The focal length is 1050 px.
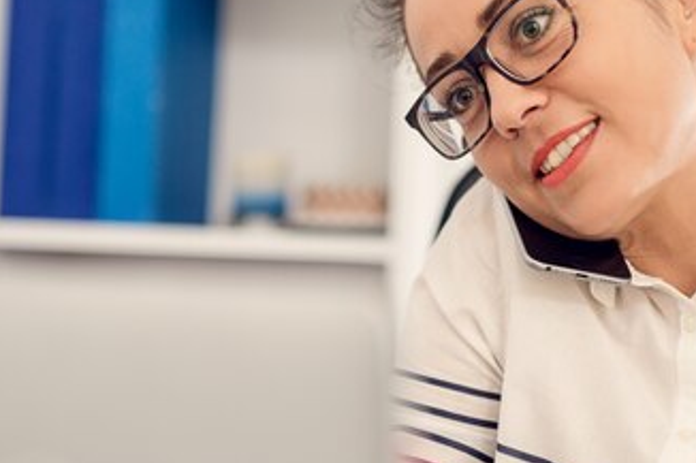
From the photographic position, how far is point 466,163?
5.84ft

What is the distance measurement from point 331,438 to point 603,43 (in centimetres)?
53

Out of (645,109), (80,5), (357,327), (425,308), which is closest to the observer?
(357,327)

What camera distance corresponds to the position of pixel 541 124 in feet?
2.83

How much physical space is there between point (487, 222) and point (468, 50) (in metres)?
0.22

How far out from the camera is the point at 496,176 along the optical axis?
0.92 metres

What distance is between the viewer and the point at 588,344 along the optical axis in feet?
3.03

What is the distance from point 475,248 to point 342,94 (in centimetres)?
91

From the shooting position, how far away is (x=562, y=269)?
0.93 metres

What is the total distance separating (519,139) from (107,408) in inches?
20.6

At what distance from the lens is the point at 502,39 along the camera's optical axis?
2.81 feet

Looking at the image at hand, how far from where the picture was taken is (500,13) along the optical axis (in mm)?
851

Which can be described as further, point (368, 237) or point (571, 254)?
point (368, 237)

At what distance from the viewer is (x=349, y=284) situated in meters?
1.76

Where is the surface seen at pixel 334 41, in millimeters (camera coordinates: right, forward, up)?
(-24, 1893, 340)

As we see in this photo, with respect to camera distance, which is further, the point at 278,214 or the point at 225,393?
the point at 278,214

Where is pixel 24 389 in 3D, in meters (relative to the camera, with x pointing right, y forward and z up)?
(-0.13, 0.45, -0.06)

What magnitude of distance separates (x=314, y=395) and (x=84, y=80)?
1.33m

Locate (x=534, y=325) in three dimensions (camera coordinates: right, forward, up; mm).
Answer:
(170, 950, -86)

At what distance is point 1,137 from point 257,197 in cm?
41

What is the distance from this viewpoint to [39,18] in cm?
170

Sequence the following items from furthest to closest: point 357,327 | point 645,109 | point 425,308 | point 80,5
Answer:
point 80,5
point 425,308
point 645,109
point 357,327

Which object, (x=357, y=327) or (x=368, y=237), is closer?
(x=357, y=327)
